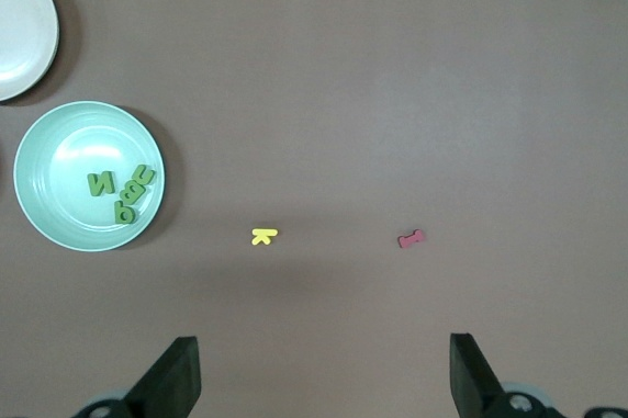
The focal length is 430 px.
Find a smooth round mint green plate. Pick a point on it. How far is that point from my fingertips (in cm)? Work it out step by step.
Where the fingertips would meet: at (325, 340), depth ≈ 16.4 cm
Smooth round mint green plate: at (81, 139), depth ≈ 57.0 cm
Forward = object depth − fingertip depth = 57.0 − 16.4 = 40.6 cm
Right of the fingertips ≈ -35.7 cm
Down from the fingertips ≈ -12.2 cm
Total distance = √(forward² + right² + down²) = √(40.6² + (-35.7)² + (-12.2)²) = 55.4 cm
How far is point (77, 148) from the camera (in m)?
0.571
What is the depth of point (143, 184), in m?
0.568
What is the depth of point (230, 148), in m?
0.574
